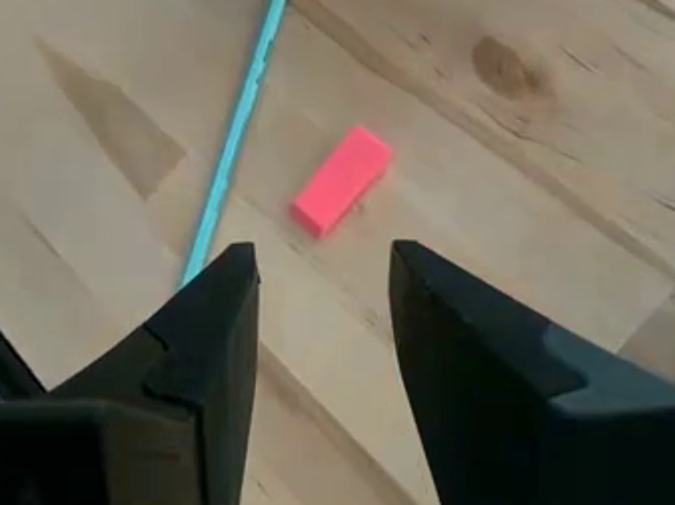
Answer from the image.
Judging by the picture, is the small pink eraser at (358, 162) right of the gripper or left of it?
right
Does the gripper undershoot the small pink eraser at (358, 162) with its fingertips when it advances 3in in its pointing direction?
Yes
